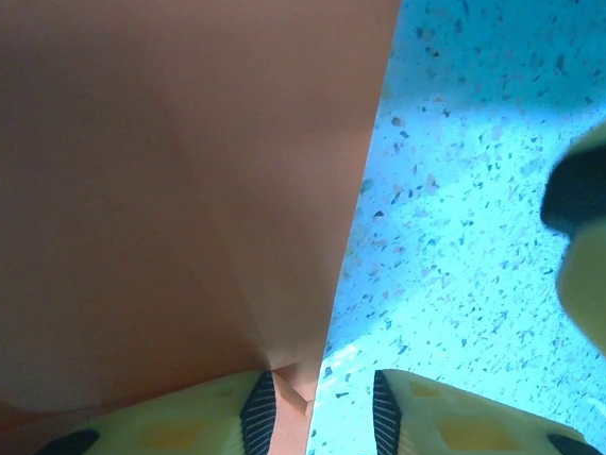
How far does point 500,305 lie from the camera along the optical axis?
5.12 inches

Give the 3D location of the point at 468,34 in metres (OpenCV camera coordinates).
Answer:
(0.036, -0.043, 0.090)

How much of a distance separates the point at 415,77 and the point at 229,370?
0.073 metres

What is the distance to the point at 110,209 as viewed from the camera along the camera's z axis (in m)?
0.066

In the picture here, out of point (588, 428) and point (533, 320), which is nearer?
point (533, 320)

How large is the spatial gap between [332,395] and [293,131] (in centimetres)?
6.7

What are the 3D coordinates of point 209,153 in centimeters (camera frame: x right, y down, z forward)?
(-1.6, -1.3, 7.1)

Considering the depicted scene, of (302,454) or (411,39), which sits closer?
(411,39)

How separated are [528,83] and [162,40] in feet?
0.297

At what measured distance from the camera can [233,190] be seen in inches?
2.95

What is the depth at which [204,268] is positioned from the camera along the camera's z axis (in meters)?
0.077

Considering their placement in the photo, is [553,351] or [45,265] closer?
[45,265]

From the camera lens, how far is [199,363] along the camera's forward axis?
0.082m

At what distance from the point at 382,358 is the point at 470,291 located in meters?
0.034

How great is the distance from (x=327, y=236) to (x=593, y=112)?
0.097 m

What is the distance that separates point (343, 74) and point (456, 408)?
0.063 m

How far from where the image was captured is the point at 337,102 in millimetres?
80

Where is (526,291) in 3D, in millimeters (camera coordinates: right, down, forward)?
(75, 22, 136)

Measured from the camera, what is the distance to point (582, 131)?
123mm

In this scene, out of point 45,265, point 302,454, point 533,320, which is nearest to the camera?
point 45,265

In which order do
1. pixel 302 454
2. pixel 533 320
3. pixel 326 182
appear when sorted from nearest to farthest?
pixel 326 182, pixel 302 454, pixel 533 320

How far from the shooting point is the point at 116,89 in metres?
0.062

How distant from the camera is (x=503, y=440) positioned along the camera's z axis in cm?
6.2
